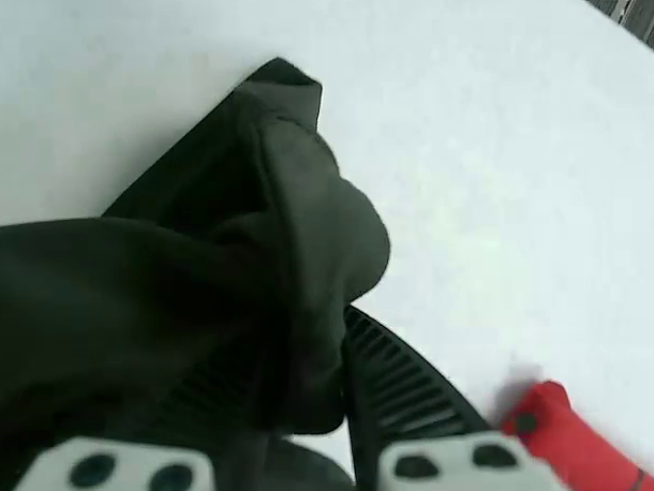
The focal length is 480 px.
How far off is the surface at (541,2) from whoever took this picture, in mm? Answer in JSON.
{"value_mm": 222}
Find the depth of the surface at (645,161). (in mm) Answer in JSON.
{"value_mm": 225}
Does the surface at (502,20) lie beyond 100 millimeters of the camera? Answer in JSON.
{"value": true}
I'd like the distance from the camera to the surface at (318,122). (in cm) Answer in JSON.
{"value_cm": 19.7}
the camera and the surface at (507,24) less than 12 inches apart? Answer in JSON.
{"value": true}
